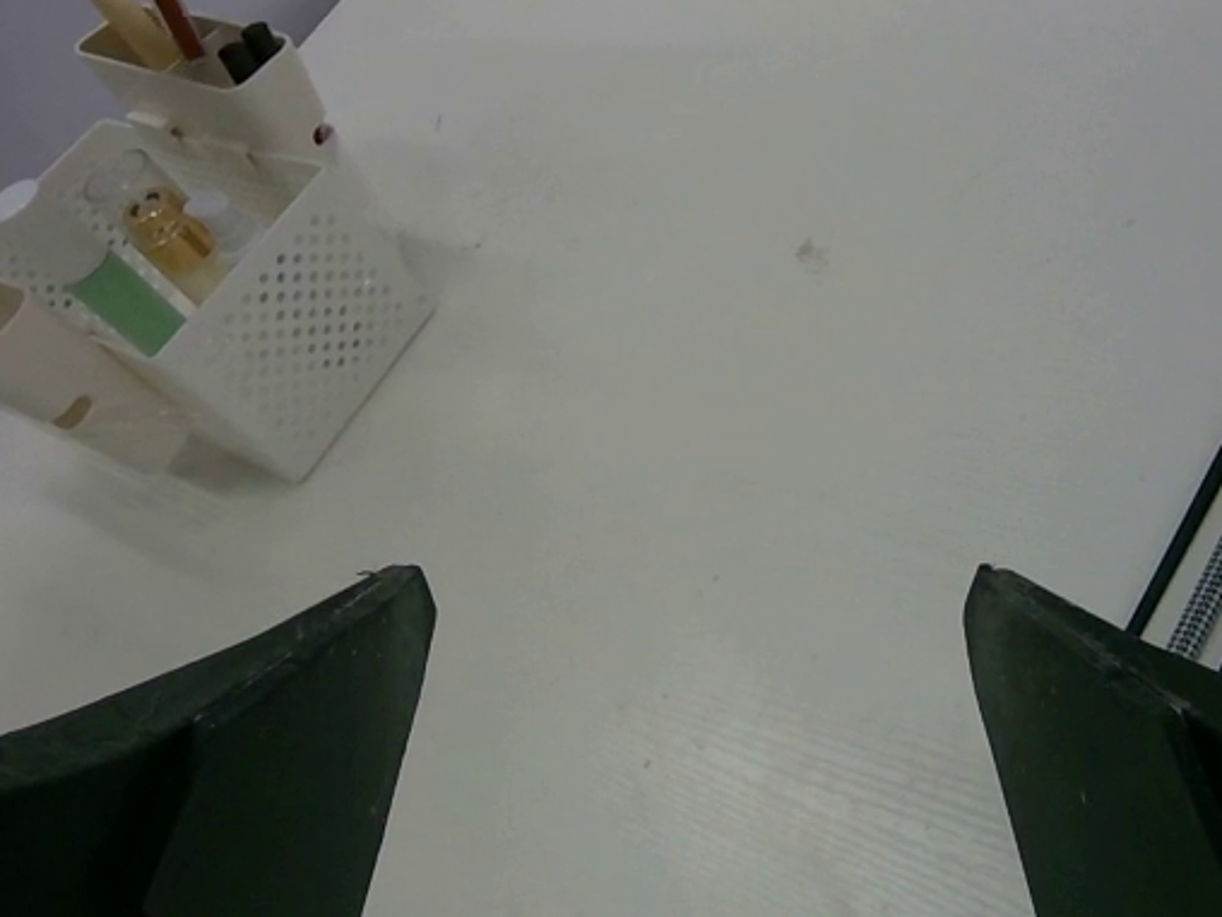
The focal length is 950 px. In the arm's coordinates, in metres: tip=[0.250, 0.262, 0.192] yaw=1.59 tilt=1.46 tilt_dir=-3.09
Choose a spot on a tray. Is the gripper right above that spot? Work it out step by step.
Tray: at (292, 316)
Spot straight below the gripper: (869, 848)
Offset right in the image ~ -0.231 m
Offset up in the image ~ 0.229 m
Image right, in the arm's axes = (cos(yaw), sin(yaw)) = (cos(1.59), sin(1.59)) = (-0.019, 1.000)
Image up, in the arm's axes = (-sin(yaw), cos(yaw)) = (-1.000, -0.019)
Move = offset right * image right + offset up * image up = -0.231 * (-0.019, 1.000) + 0.229 * (-1.000, -0.019) = (-0.225, -0.235) m
New position = tip + move = (0.250, 0.262) + (-0.225, -0.235) = (0.025, 0.027) m
Length of the move = sqrt((-0.225)**2 + (-0.235)**2) = 0.325 m
Lined up (within 0.02 m)? 0.325 >= 0.02, so no
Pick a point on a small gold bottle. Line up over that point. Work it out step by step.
Small gold bottle: at (162, 222)
Spot straight below the gripper: (869, 848)
Offset right in the image ~ -0.294 m
Offset up in the image ~ 0.277 m
Image right, in the arm's axes = (cos(yaw), sin(yaw)) = (cos(1.59), sin(1.59)) = (-0.019, 1.000)
Image up, in the arm's axes = (-sin(yaw), cos(yaw)) = (-1.000, -0.019)
Move = offset right * image right + offset up * image up = -0.294 * (-0.019, 1.000) + 0.277 * (-1.000, -0.019) = (-0.271, -0.299) m
New position = tip + move = (0.250, 0.262) + (-0.271, -0.299) = (-0.021, -0.037) m
Length of the move = sqrt((-0.271)**2 + (-0.299)**2) = 0.404 m
Lined up to begin with (within 0.02 m)? 0.404 >= 0.02, so no
